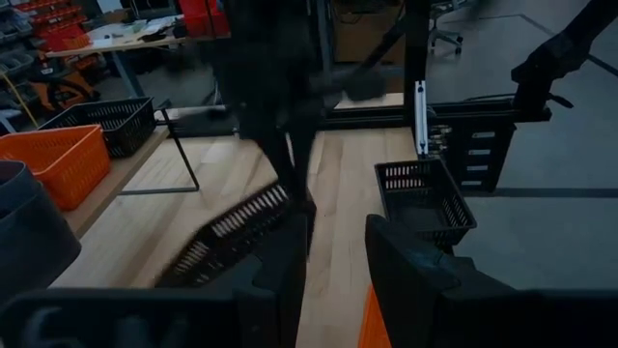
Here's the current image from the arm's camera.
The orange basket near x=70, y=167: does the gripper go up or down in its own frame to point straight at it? down
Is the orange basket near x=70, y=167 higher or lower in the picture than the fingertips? higher
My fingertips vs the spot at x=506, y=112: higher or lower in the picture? lower
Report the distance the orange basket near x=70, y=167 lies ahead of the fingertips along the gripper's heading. 10.4 inches
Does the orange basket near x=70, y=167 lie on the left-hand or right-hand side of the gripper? left
